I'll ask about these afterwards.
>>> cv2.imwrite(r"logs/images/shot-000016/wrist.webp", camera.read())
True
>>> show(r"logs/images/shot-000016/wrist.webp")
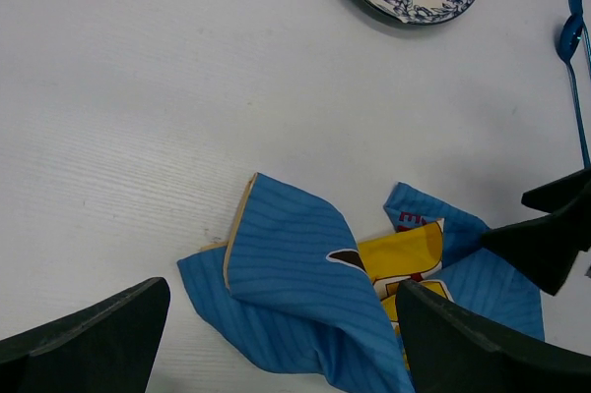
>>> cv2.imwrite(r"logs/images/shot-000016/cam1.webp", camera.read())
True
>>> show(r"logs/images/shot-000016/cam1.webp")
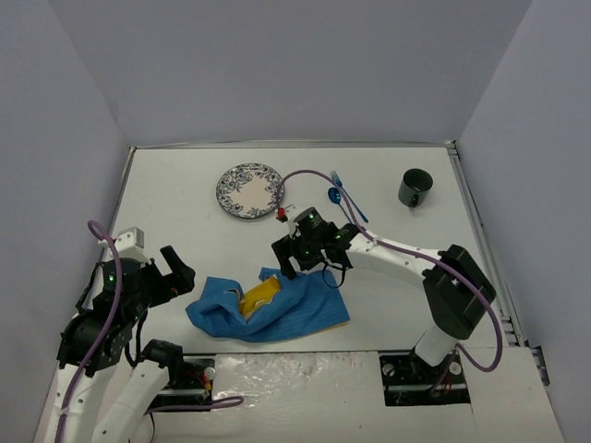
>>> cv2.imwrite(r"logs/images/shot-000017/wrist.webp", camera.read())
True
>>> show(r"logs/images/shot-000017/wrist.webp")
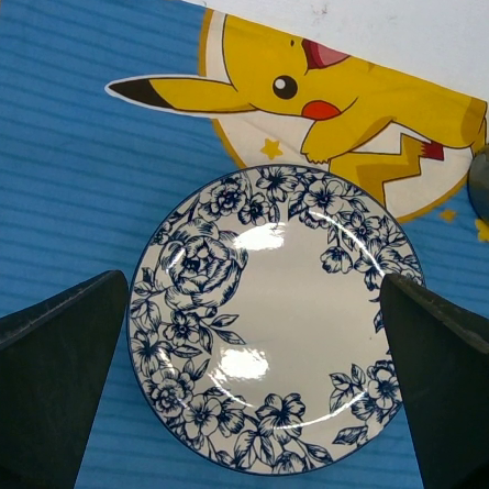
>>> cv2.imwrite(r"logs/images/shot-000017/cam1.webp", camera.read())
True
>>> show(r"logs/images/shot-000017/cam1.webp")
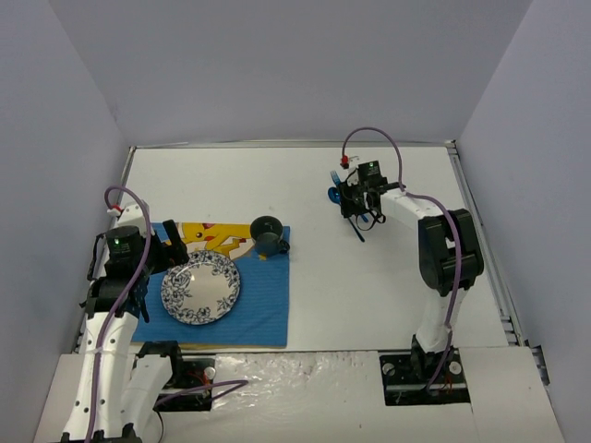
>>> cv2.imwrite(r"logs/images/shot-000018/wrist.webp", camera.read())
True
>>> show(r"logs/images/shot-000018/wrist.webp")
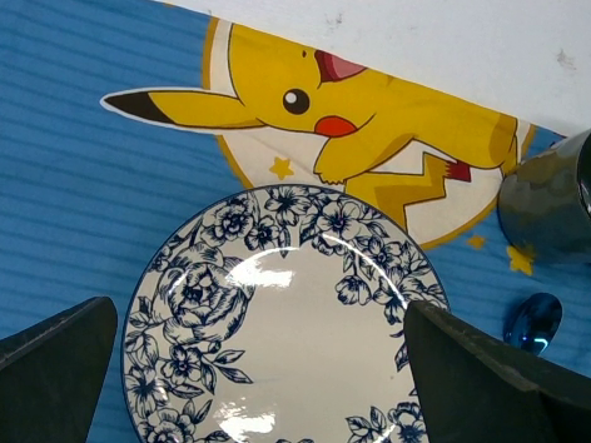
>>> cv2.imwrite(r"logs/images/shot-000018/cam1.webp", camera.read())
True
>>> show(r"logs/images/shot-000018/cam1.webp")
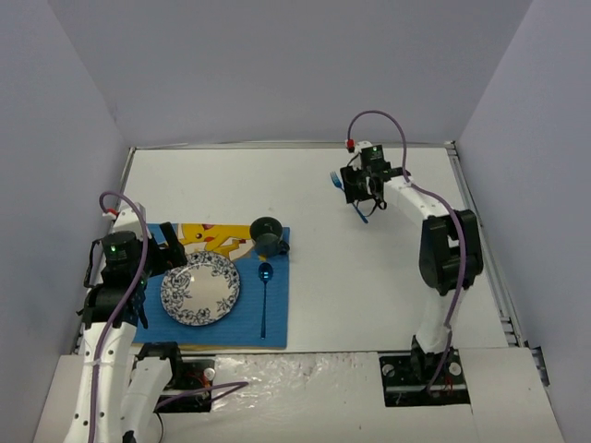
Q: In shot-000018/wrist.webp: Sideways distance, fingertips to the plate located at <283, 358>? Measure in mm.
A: right 9
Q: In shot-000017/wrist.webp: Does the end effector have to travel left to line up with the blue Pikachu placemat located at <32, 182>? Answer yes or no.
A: yes
